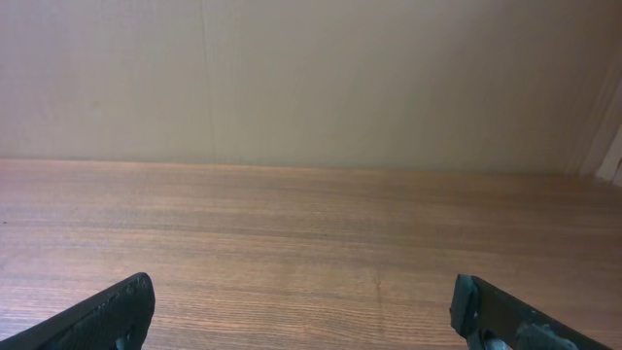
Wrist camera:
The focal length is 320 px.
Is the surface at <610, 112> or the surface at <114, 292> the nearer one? The surface at <114, 292>, I think.
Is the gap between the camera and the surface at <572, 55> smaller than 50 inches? Yes
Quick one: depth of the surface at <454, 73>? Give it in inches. About 22.2 inches.
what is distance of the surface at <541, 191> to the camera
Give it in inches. Its depth is about 21.8 inches.
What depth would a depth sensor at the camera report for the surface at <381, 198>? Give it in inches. 20.7 inches.
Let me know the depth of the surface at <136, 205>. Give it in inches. Somewhere near 19.5 inches.
